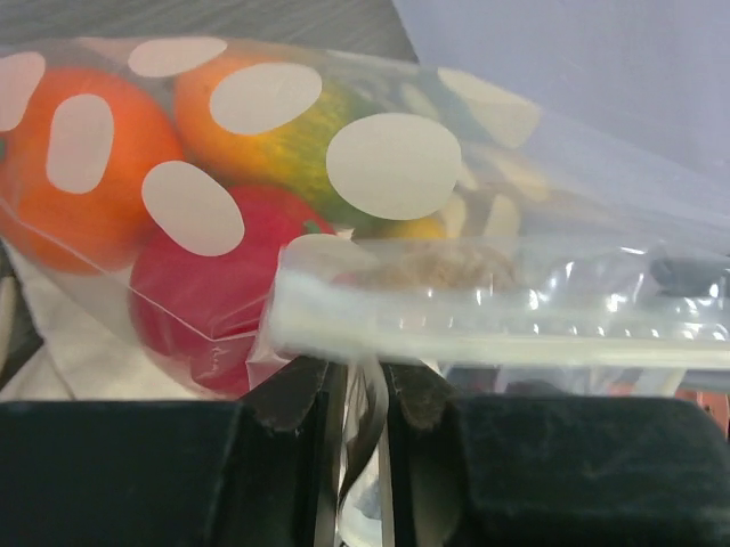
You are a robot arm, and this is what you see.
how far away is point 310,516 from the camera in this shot 7.4 cm
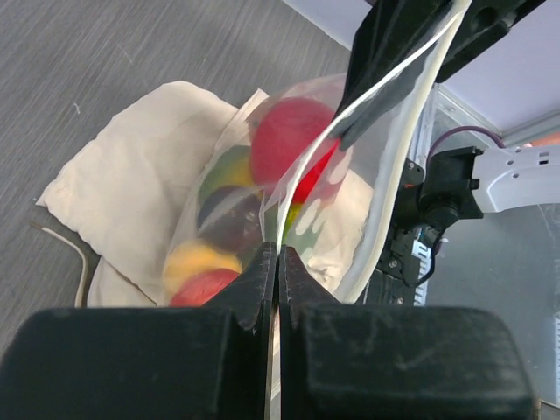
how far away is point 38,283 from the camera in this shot 31.4 cm
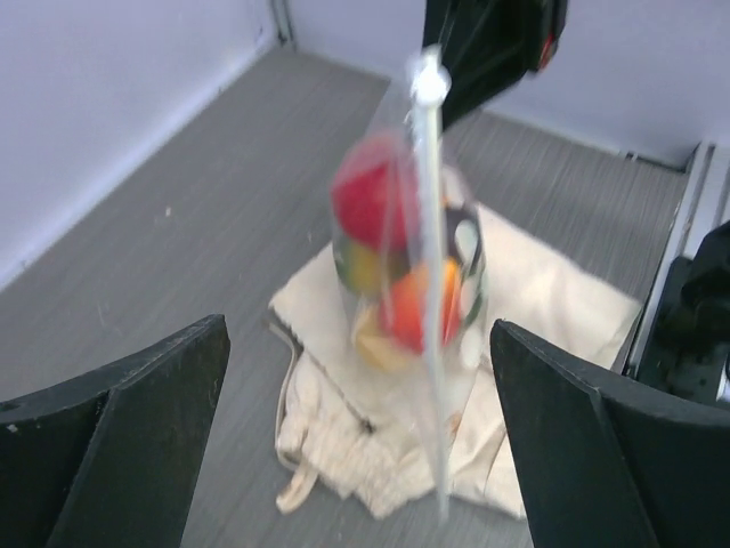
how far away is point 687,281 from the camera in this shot 39.9 cm
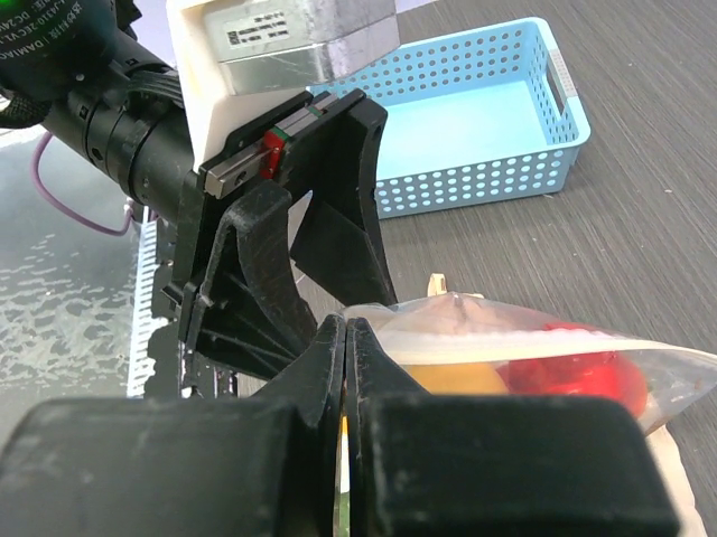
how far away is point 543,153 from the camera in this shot 42.6 cm
